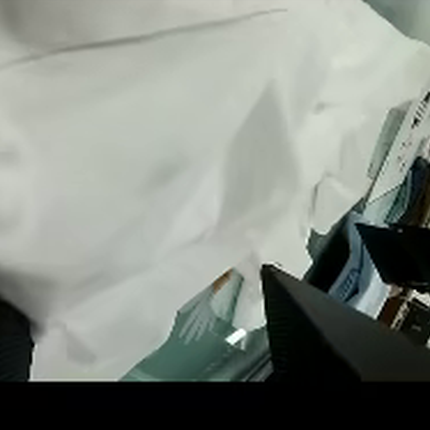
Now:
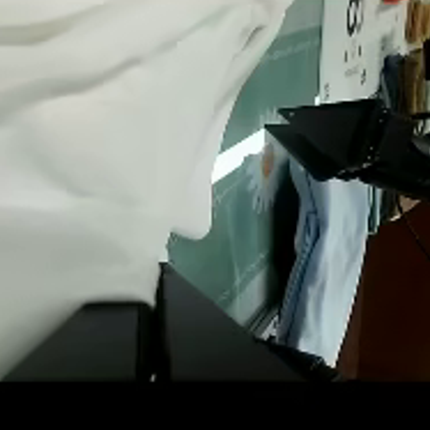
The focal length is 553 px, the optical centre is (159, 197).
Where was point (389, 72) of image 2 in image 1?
[417, 171]
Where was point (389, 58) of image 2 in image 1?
[420, 159]
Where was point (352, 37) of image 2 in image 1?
[412, 131]
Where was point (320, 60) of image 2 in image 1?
[393, 139]
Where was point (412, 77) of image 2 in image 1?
out of view
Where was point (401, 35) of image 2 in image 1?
out of view
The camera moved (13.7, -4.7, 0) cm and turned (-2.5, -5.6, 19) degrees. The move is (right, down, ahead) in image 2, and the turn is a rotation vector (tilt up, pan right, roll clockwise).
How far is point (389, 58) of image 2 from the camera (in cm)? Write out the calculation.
Same point in image 1: (420, 159)
Lens distortion: small
Without the rotation = (420, 159) rotated by (2.5, 5.6, -19) degrees = (458, 35)
Parallax in x = 458 - 389 = 69 px
Pixels from centre = 458 - 159 = 299 px
Depth = (focal length · move right - pixels from centre · move ahead) / parallax = (553 · 13.7 - 299 · 0) / 69 = (7576.1 - 0) / 69 = 7576.1 / 69 = 109.8 cm
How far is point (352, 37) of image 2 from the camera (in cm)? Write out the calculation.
Same point in image 1: (412, 131)
Lens distortion: small
Without the rotation = (412, 131) rotated by (2.5, 5.6, -19) degrees = (440, 10)
Parallax in x = 440 - 352 = 88 px
Pixels from centre = 440 - 159 = 281 px
Depth = (focal length · move right - pixels from centre · move ahead) / parallax = (553 · 13.7 - 281 · 0) / 88 = (7576.1 - 0) / 88 = 7576.1 / 88 = 86.1 cm
